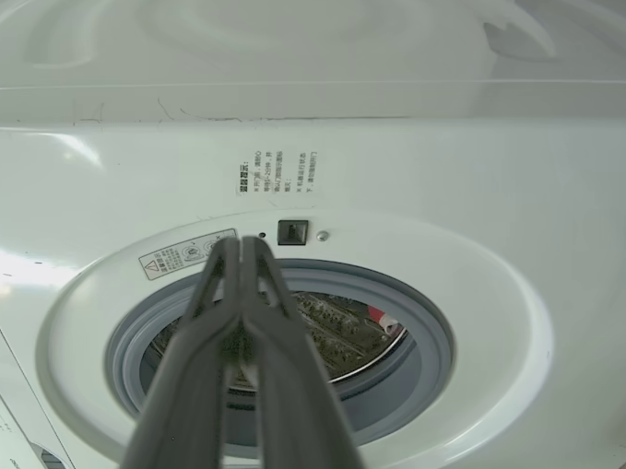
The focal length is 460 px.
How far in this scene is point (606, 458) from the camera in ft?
2.07

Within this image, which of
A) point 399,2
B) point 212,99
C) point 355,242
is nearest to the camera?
point 212,99

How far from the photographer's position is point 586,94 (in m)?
0.32

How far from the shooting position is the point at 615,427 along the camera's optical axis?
570mm

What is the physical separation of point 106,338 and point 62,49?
0.25 meters

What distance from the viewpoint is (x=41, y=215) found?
0.909ft

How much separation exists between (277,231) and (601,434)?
0.49 meters

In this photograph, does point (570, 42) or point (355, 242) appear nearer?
point (355, 242)

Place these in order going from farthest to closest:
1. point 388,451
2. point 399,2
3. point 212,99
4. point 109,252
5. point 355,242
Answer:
point 388,451, point 399,2, point 355,242, point 109,252, point 212,99

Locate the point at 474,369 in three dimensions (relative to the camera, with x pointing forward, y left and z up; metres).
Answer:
(0.490, -0.159, -0.135)

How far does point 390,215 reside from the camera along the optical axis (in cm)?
31.4

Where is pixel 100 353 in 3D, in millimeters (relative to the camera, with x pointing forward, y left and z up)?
(404, 200, -113)

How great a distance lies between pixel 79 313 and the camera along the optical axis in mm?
364

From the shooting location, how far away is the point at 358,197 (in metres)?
0.30

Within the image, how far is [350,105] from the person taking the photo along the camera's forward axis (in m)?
0.28

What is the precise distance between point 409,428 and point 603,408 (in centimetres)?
20.1

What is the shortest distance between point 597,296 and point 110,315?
0.40 m

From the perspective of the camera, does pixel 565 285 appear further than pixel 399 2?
No

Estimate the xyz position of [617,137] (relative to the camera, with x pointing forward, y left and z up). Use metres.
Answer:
(0.302, -0.182, 0.059)

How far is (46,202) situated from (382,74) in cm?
24.3

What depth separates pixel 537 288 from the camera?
1.251 ft

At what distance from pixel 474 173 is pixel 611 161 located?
86 millimetres

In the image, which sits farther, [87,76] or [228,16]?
[228,16]
